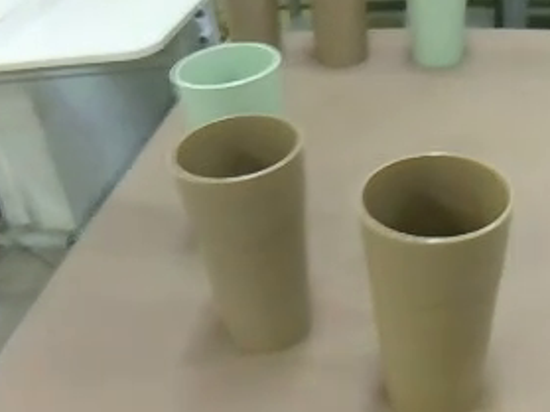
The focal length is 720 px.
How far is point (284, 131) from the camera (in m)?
0.480
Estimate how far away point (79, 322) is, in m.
0.591
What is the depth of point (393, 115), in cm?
80.6
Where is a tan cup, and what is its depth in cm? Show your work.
Position in the image: (436, 207)
Edge pixels: (371, 287), (497, 287)
Span in pixels = 497 - 371 = 126 px
Actual span: about 7.2 cm
Distance from the camera = focal length * actual span / span in pixels = 720 * 7.2 / 126 = 41.1 cm
